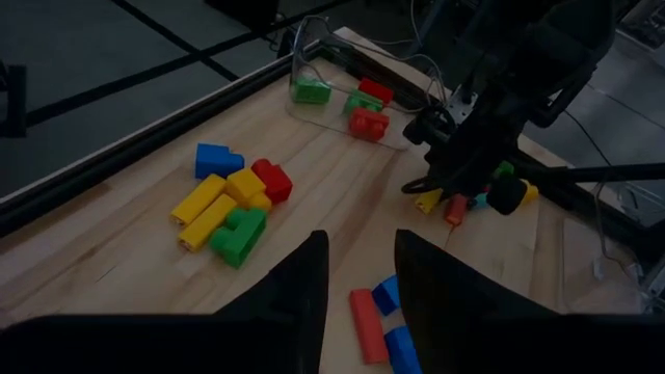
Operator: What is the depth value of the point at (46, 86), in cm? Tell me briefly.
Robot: 147.5 cm.
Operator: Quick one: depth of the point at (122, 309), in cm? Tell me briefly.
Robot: Looks like 30.8 cm.
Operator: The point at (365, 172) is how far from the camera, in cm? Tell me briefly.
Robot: Approximately 53.1 cm.
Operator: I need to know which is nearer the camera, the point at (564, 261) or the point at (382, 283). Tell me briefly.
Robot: The point at (382, 283), I think.
